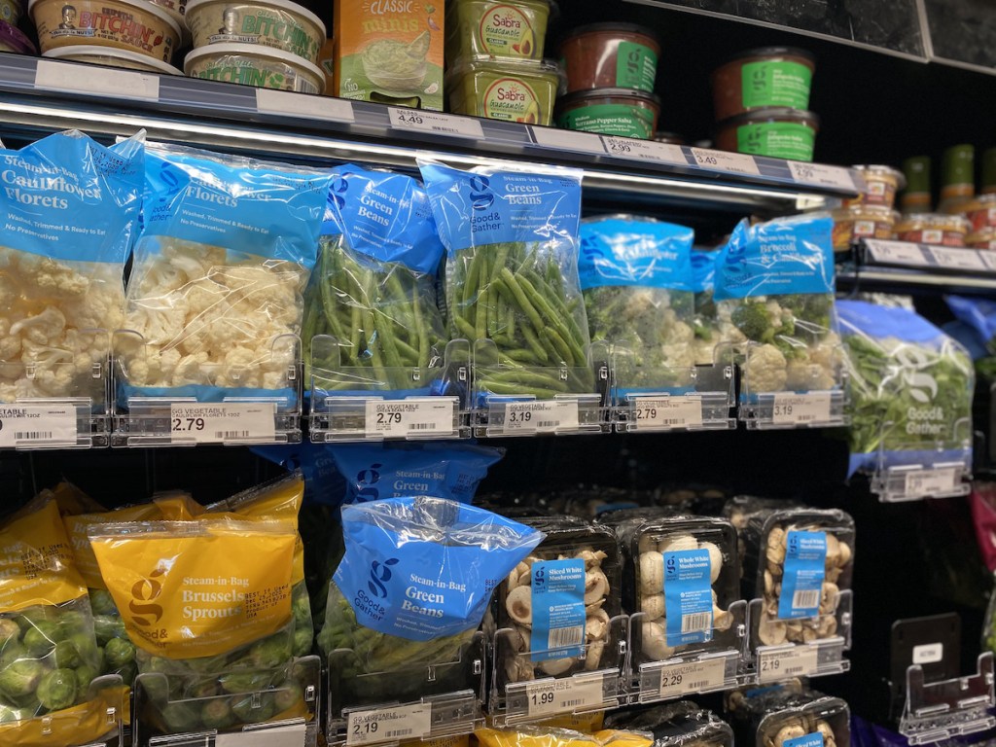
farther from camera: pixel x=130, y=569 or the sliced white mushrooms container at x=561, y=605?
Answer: sliced white mushrooms container at x=561, y=605
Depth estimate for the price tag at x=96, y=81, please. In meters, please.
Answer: 0.897
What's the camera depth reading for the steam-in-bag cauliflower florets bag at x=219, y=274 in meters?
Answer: 0.901
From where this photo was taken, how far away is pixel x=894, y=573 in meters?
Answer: 1.367
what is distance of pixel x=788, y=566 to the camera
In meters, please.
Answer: 1.086
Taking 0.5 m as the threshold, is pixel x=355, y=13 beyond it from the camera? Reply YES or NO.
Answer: YES
